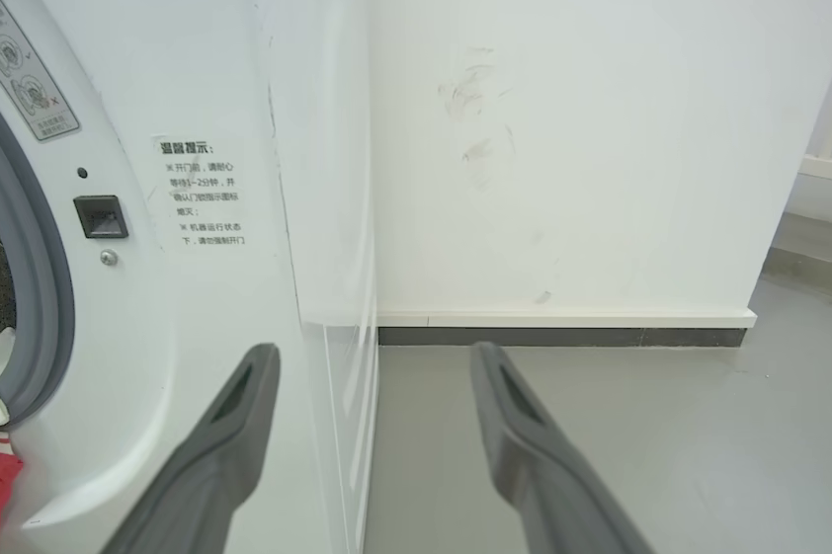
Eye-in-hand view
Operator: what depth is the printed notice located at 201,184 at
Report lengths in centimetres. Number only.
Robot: 21.1
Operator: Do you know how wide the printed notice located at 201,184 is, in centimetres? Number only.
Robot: 3.3
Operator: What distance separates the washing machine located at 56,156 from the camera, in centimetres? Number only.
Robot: 23.0
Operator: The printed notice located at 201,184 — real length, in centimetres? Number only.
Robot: 4.9
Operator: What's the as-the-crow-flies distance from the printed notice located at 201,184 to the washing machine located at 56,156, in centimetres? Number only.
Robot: 8.1
